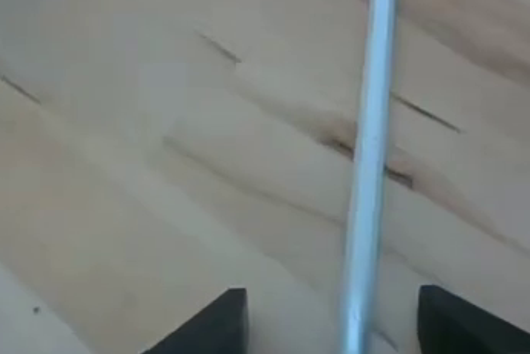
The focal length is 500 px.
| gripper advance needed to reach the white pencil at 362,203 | 2 centimeters |
